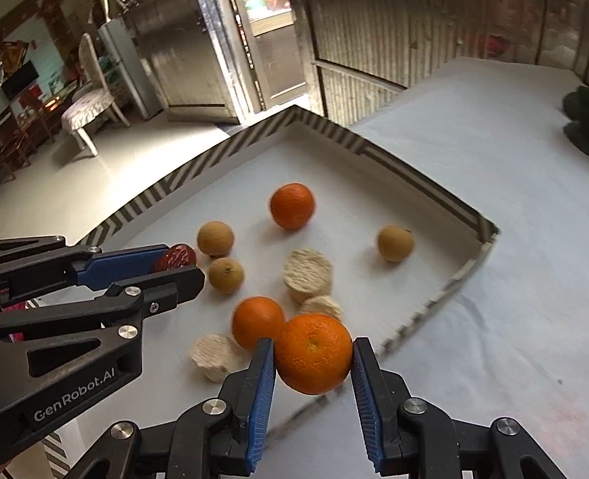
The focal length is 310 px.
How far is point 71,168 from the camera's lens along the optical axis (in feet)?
7.589

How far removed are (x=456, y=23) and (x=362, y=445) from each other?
75.1 cm

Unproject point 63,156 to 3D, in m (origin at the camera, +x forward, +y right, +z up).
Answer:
(2.603, -2.505, 0.962)

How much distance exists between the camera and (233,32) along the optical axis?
58.87 inches

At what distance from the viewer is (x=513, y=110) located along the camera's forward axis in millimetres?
296

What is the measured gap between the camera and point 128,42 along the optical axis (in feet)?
5.860

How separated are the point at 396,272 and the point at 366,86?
2.847 feet

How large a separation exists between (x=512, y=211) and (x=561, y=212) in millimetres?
56

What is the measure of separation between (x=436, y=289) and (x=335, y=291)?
0.066 m

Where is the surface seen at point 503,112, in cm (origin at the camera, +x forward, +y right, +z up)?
(29.6, 25.2, 16.4)

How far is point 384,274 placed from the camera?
0.646ft

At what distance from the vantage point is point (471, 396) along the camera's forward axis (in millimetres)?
139

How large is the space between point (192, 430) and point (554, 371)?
0.666 ft

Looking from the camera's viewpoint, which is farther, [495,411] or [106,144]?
[106,144]

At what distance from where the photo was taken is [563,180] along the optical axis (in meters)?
0.217

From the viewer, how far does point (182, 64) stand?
1.732m

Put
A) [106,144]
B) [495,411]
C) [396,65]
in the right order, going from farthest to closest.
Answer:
[106,144] > [396,65] > [495,411]

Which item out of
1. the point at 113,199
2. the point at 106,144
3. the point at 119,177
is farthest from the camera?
the point at 106,144

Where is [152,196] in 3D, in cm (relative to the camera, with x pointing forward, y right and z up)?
(25.8, -12.8, 4.0)

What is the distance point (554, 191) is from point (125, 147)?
2.634 metres

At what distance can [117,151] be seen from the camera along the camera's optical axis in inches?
86.08

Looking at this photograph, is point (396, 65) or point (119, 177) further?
point (119, 177)

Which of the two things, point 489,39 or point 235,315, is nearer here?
point 235,315
